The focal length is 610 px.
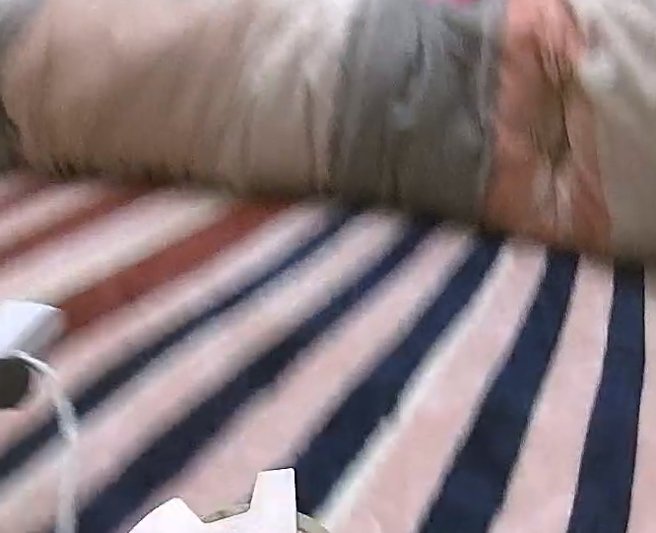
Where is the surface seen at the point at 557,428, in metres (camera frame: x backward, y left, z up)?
(-0.328, -0.135, -0.086)

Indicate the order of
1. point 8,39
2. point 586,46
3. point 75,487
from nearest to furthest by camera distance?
point 75,487 → point 586,46 → point 8,39

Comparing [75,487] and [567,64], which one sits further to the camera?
[567,64]

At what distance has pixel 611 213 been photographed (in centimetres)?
52.6

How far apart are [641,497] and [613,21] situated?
1.313ft

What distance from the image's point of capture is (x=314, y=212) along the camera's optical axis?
0.624 m

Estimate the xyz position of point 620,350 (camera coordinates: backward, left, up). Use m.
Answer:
(-0.417, -0.220, -0.050)

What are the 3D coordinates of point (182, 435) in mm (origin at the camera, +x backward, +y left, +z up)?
(-303, 76, -88)

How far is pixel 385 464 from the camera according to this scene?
291 millimetres

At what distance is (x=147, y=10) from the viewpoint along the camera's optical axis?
650 mm

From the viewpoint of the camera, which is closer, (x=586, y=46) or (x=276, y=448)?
(x=276, y=448)

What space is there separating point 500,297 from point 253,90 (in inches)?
12.24

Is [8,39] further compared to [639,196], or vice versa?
[8,39]

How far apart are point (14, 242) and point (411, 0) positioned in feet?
1.556

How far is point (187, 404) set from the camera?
1.075 ft

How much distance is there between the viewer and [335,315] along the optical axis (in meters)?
0.433

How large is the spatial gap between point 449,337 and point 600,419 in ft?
0.390

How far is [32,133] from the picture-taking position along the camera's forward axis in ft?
2.284

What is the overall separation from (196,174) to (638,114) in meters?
0.458

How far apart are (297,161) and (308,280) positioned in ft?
0.590

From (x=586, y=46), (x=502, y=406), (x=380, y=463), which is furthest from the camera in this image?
(x=586, y=46)

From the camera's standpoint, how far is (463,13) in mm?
564

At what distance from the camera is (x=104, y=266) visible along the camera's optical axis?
49.4cm
